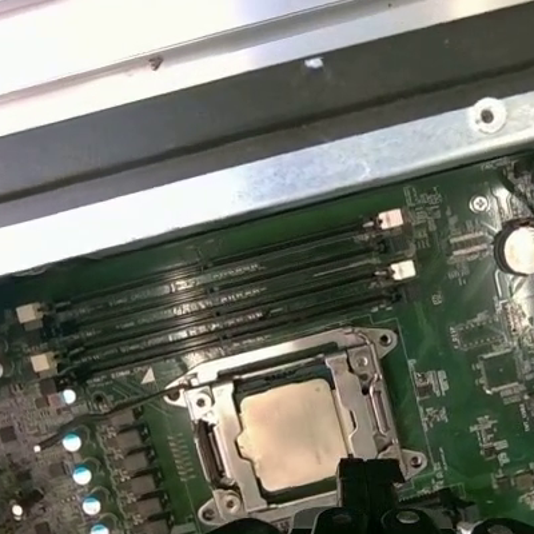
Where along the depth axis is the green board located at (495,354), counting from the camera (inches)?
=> 9.1 in from the camera.
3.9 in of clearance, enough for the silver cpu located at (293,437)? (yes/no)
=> yes
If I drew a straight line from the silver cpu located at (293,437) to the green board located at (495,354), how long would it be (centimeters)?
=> It's about 9.5 cm.
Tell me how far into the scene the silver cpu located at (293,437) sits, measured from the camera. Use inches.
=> The depth is 8.8 in.
